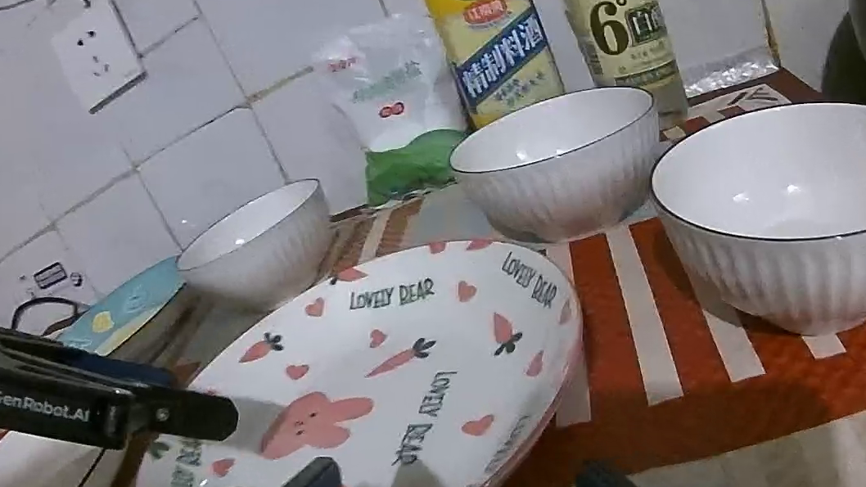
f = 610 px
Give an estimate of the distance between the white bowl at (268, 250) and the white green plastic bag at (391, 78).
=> 18.5 centimetres
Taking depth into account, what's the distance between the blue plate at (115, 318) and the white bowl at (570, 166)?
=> 48.1 centimetres
